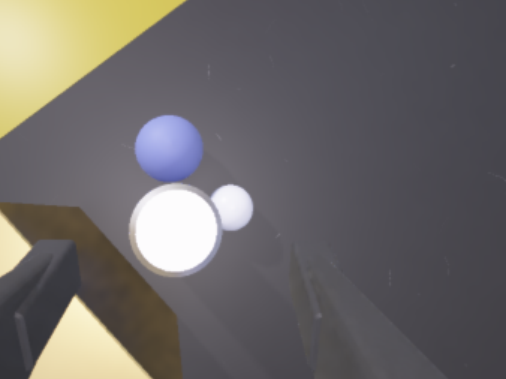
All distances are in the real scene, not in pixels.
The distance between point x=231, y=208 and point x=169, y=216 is 11 centimeters.
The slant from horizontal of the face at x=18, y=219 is 89 degrees.
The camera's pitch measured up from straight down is 13 degrees.
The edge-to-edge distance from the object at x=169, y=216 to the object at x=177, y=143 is 1 centimeter.
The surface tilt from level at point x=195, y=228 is 0 degrees.
